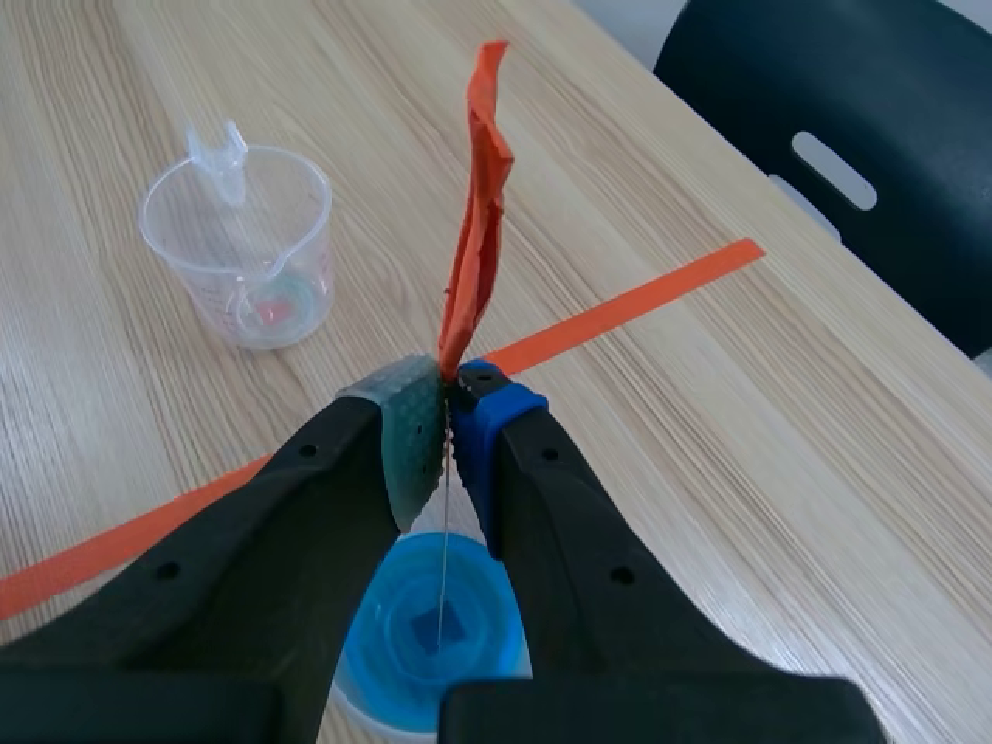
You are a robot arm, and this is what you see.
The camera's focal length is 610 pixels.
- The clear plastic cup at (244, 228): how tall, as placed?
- Roughly 8.9 centimeters
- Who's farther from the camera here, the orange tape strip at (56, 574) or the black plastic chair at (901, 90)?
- The black plastic chair
